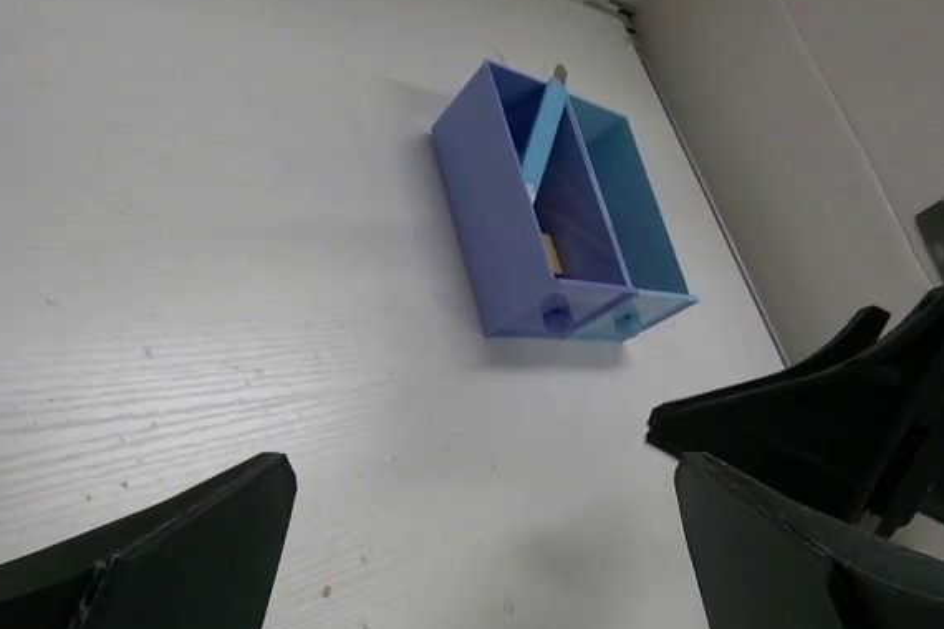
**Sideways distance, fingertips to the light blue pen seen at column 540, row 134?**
29 mm right

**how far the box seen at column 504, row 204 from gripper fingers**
approximately 292 mm

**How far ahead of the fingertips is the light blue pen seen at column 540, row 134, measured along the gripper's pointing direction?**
approximately 328 mm

